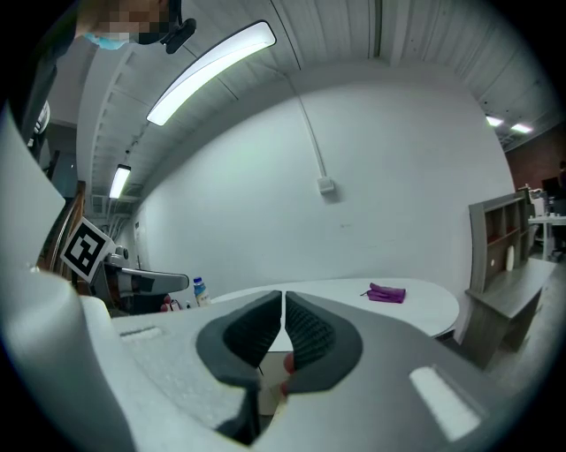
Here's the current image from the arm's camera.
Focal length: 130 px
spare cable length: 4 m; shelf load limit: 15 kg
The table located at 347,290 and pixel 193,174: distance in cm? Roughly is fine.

~176 cm

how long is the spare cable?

4 m

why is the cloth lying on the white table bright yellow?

it's not yellow, the cloth on the table is purple.

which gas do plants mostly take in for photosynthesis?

carbon dioxide

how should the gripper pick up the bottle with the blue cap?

close the jaws gently around the middle of its body and keep it upright while lifting.

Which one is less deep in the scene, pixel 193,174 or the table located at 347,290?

the table located at 347,290

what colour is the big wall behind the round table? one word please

white

